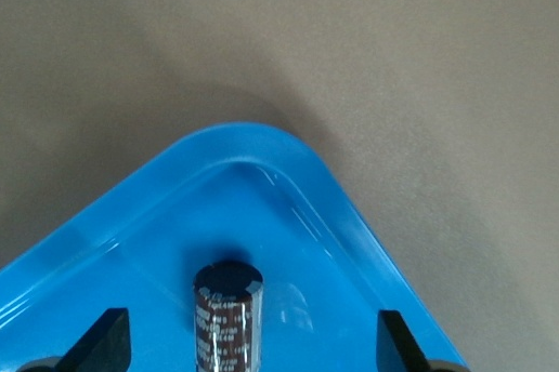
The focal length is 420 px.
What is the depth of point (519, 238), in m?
0.198
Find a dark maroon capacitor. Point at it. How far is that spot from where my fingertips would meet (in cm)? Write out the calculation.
Where the fingertips would meet: pixel (253, 332), depth ~ 16.4 cm
Dark maroon capacitor: pixel (229, 288), depth ~ 17.2 cm
Forward = object depth - fingertip depth = 17.2 - 16.4 = 0.8 cm
Right of the fingertips ~ -1.0 cm
Down from the fingertips ~ -1.6 cm
Total distance = sqrt(forward**2 + right**2 + down**2) = sqrt(0.8**2 + (-1.0)**2 + (-1.6)**2) = 2.0 cm
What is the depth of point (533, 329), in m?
0.220
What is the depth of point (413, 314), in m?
0.172
